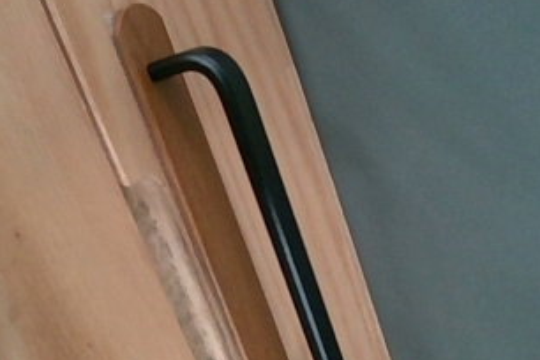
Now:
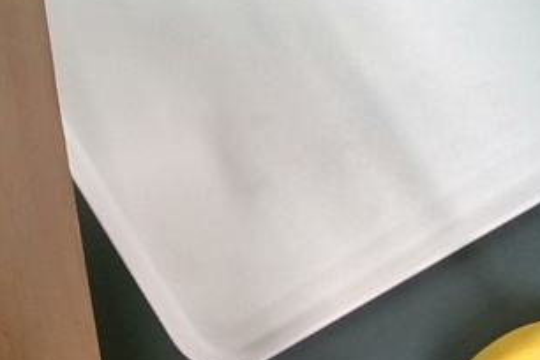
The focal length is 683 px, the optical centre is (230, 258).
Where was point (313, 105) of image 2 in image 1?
out of view
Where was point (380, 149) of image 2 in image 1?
out of view
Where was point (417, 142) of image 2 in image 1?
out of view
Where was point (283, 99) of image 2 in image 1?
out of view
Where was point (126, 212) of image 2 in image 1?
out of view
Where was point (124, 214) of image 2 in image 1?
out of view
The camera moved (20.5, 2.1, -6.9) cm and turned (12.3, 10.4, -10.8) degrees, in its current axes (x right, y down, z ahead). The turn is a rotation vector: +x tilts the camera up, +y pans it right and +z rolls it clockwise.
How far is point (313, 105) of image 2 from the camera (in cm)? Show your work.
Same point in image 1: out of view, so can't triangulate
Depth by eye ≈ 33.5 cm
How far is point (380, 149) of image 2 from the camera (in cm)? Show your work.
Same point in image 1: out of view, so can't triangulate
Depth by eye ≈ 32.7 cm
